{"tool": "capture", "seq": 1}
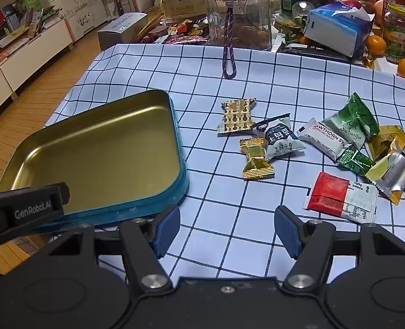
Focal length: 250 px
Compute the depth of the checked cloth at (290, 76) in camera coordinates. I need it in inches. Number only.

14.1

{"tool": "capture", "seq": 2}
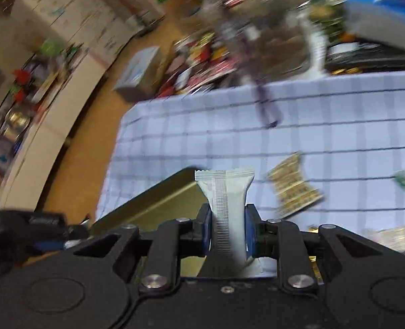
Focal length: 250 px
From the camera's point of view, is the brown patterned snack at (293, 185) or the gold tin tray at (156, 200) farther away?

gold tin tray

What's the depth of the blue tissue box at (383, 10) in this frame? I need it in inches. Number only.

7.8

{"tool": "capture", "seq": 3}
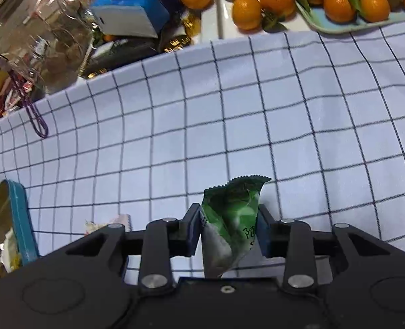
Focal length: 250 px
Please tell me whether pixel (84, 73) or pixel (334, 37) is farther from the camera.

pixel (84, 73)

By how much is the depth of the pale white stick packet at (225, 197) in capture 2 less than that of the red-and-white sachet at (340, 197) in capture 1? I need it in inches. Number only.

3.4

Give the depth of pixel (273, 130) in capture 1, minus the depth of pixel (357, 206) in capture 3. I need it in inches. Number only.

4.2

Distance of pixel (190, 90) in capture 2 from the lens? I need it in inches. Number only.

16.4

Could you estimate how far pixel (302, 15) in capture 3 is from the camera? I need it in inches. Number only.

10.0

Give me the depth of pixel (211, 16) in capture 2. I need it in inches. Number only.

11.9

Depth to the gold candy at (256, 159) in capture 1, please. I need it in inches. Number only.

10.6

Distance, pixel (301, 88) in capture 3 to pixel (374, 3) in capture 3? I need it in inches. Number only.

5.7

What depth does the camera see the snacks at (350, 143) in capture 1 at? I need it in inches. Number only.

10.5

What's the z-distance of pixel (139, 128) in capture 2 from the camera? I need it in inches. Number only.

17.1

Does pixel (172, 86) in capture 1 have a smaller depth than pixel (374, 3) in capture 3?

No.

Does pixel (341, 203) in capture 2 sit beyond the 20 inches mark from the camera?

No.

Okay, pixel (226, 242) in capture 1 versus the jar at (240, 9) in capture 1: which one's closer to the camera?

pixel (226, 242) in capture 1

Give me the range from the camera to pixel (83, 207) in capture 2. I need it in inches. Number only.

46.2

